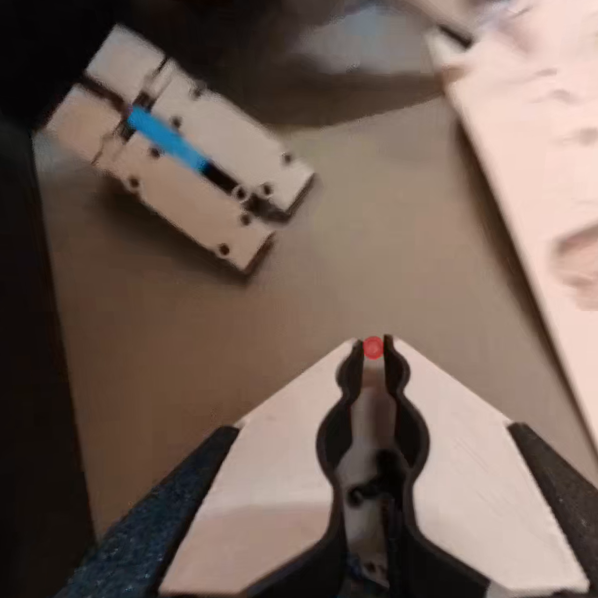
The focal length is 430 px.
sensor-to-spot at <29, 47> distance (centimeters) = 29.4
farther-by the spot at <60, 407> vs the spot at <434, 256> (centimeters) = 7.0
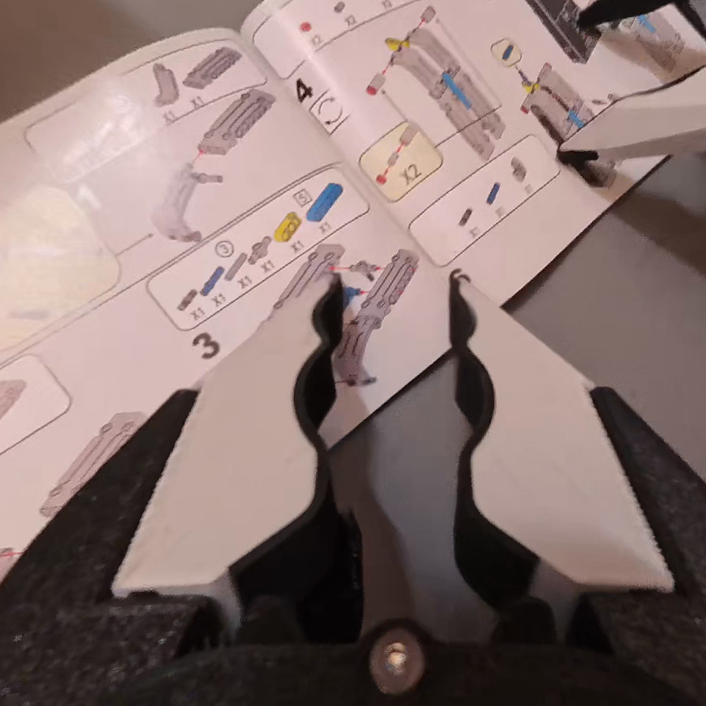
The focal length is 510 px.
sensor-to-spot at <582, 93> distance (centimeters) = 18.9
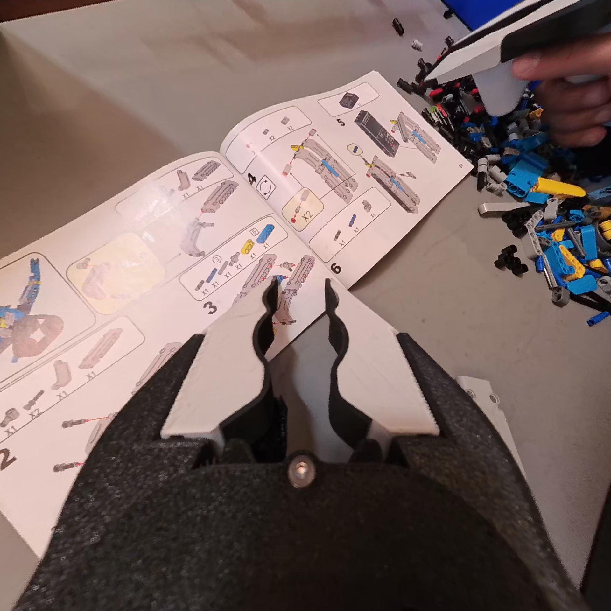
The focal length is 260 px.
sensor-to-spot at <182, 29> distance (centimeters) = 19.5
